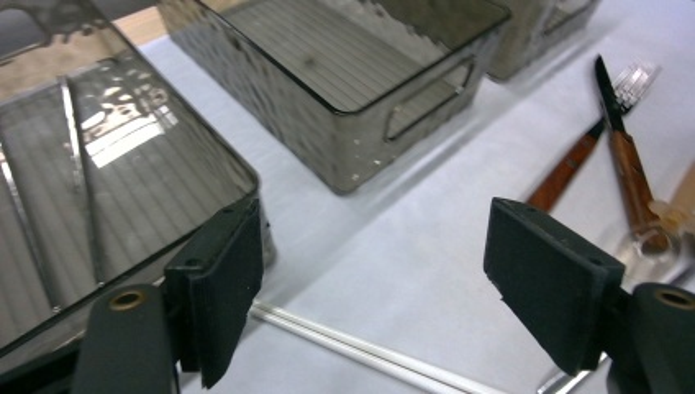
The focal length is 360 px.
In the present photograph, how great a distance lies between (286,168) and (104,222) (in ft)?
0.397

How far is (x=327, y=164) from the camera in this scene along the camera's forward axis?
225 millimetres

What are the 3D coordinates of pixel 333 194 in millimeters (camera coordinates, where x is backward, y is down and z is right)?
(-243, -2, -9)

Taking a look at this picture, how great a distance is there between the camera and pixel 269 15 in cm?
36.0

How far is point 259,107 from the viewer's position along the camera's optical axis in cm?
25.9

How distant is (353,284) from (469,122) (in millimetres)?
164

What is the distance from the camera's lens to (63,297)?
199 mm

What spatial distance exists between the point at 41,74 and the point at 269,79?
0.219m

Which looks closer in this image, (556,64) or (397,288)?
(397,288)

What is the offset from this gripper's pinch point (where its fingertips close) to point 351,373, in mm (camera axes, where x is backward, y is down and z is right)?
(-69, 83, -7)

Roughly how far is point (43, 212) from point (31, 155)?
0.057 meters

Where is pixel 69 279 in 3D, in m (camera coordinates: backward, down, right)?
(-0.205, 0.048, -0.161)

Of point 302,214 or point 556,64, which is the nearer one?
point 302,214

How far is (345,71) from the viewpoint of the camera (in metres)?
0.312

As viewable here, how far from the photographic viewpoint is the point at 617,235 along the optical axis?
9.02 inches

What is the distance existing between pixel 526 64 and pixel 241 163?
0.911 ft

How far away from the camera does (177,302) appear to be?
0.067 m

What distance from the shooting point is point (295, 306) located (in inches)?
7.92

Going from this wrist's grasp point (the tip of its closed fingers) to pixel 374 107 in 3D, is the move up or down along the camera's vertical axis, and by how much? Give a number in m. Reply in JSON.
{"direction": "up", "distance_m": 0.054}

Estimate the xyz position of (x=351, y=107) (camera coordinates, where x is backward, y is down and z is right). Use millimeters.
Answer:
(-287, -73, 3)

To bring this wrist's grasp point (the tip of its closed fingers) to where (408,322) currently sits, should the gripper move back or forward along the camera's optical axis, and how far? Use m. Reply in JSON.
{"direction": "forward", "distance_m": 0.084}

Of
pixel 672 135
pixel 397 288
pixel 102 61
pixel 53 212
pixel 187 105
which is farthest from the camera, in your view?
pixel 102 61

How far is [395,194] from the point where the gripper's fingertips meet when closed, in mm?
133

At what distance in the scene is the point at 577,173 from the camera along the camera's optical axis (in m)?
0.257

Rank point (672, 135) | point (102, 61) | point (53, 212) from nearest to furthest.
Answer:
point (53, 212) < point (672, 135) < point (102, 61)

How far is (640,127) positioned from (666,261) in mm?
122

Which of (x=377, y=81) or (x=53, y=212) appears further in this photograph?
(x=377, y=81)
